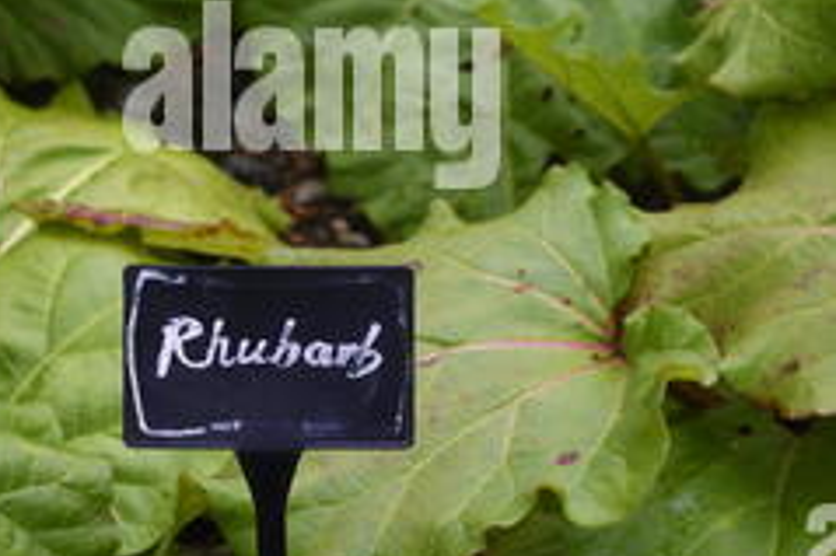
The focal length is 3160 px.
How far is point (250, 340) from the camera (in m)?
1.14
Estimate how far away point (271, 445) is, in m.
1.14
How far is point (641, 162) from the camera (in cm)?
149.0
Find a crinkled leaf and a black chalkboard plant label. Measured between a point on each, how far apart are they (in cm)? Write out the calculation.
Crinkled leaf: at (498, 407), depth ≈ 124.3 cm
Black chalkboard plant label: at (267, 358), depth ≈ 114.1 cm
Gap across the image ≈ 9.3 cm
Depth gap = 124.3 - 114.1 = 10.2 cm
Straight-line distance = √(gap across the image² + depth gap²) = √(9.3² + 10.2²) = 13.8 cm
